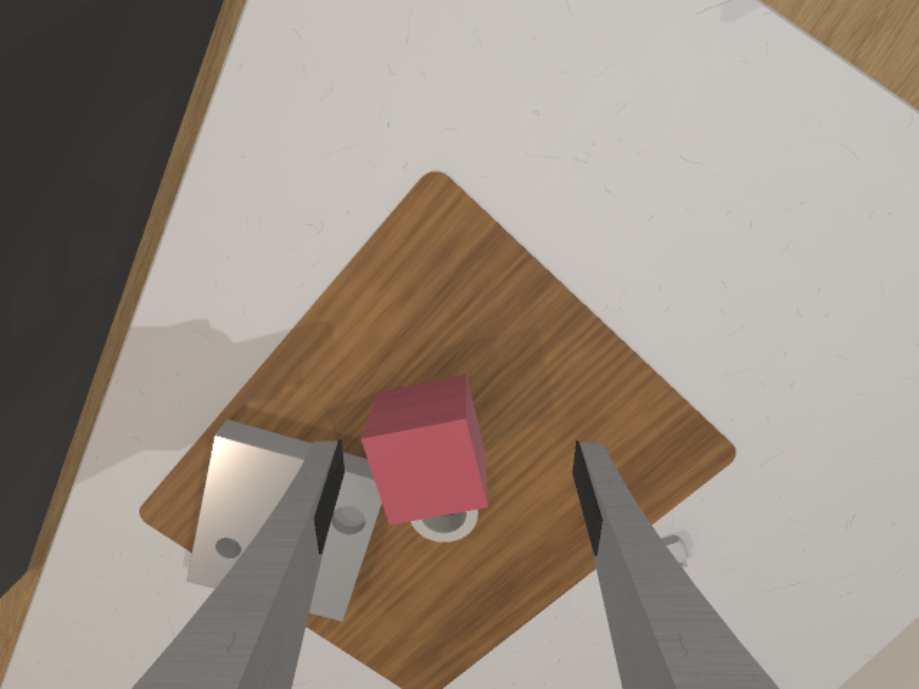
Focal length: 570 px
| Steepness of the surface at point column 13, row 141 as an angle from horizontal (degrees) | 90 |
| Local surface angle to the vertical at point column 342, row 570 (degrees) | 90 |
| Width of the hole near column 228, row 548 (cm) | 1.8 |
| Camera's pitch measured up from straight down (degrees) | 21 |
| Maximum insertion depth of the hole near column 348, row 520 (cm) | 0.8 |
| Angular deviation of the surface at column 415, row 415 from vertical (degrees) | 0 |
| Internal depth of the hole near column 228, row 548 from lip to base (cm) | 1.5 |
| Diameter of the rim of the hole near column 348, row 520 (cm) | 2.4 |
